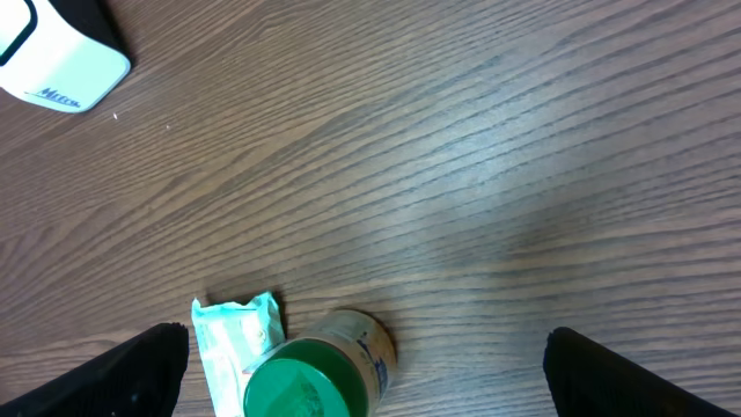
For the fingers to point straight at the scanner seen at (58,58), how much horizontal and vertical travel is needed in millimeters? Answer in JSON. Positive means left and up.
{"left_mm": 241, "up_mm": 56}
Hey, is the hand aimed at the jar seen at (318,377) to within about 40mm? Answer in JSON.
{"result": false}
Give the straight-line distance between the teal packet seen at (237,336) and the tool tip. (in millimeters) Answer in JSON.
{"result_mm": 211}
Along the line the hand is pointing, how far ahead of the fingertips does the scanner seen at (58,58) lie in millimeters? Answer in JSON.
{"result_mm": 237}
